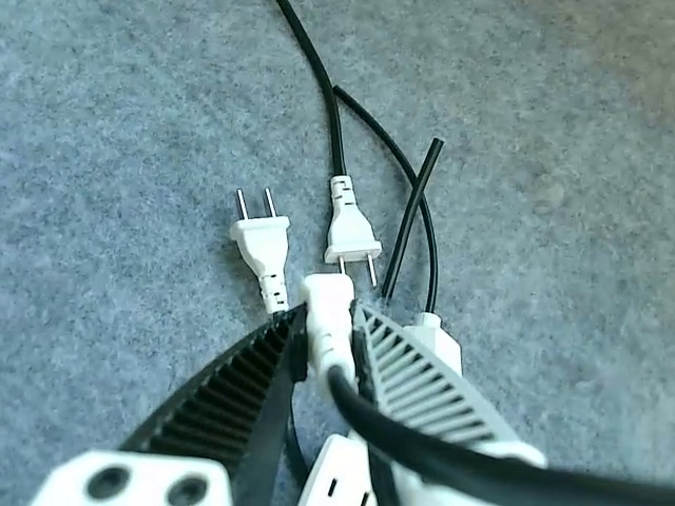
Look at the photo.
> between the spot at x=473, y=344 and the white connector at x=324, y=336 which is further from camera
the spot at x=473, y=344
> between the spot at x=165, y=467 and the spot at x=667, y=435 which is further from camera
the spot at x=667, y=435
> between the spot at x=292, y=345 and the spot at x=444, y=227 which is further from camera
the spot at x=444, y=227
> i need the depth for the spot at x=252, y=103
225 mm
> What's the camera's distance to the spot at x=329, y=234?
212 mm
